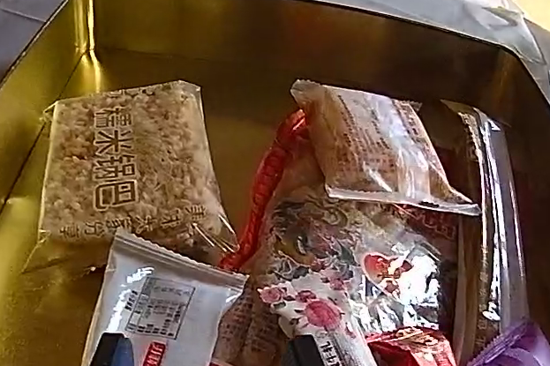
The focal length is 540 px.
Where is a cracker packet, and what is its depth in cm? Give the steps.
Pixel: (127, 157)
Endpoints: (44, 177), (214, 170)
Span in pixels = √((214 − 44)² + (177 − 170)²) = 170 px
True span ≈ 7.3 cm
Depth = focal length × true span / span in pixels = 540 × 7.3 / 170 = 23.2 cm
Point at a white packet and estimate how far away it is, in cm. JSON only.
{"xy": [161, 300], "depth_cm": 18.7}
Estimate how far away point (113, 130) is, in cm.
24.8
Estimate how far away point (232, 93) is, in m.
0.309
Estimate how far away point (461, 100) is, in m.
0.318
